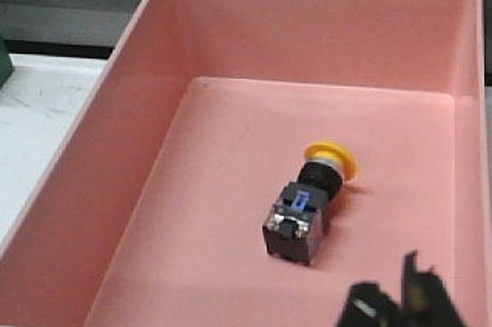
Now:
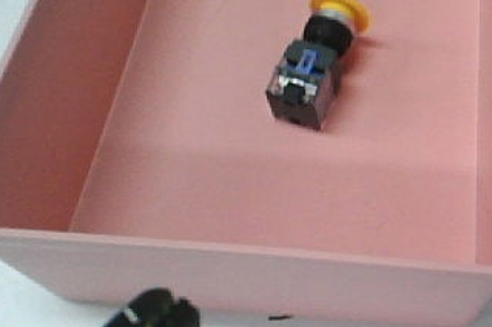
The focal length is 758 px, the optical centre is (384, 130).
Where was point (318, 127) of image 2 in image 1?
[308, 263]
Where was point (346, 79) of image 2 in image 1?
[335, 221]
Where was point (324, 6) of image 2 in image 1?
[317, 155]
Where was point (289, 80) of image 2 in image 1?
[284, 217]
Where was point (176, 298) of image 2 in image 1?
on the gripper
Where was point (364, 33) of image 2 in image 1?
[352, 180]
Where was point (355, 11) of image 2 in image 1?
[344, 159]
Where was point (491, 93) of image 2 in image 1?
[465, 228]
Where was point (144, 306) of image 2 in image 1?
on the gripper
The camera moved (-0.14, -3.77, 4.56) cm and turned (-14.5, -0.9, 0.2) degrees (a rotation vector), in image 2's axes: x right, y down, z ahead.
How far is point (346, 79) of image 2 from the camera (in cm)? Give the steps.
Same point in image 1: (335, 221)
Lens distortion: small
Corrected for the turn = (335, 221) rotated by (14.5, 0.9, -0.2) degrees = (347, 28)
Parallax in y = 28 − 79 = -51 px
Pixels from centre = 28 − 130 = -102 px
Depth = (focal length × move down − pixels from centre × move ahead) ÷ parallax = (758 × (-3.77) − (-102) × 4.56) ÷ (-51) = (-2857.66 − (-465.12)) ÷ (-51) = -2392.54 ÷ (-51) = 46.9 cm
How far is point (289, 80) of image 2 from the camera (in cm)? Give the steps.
Same point in image 1: (284, 217)
Lens distortion: small
Corrected for the turn = (284, 217) rotated by (14.5, 0.9, -0.2) degrees = (296, 24)
Parallax in y = 24 − 80 = -56 px
Pixels from centre = 24 − 130 = -106 px
Depth = (focal length × move down − pixels from centre × move ahead) ÷ parallax = (758 × (-3.77) − (-106) × 4.56) ÷ (-56) = (-2857.66 − (-483.36)) ÷ (-56) = -2374.3 ÷ (-56) = 42.4 cm
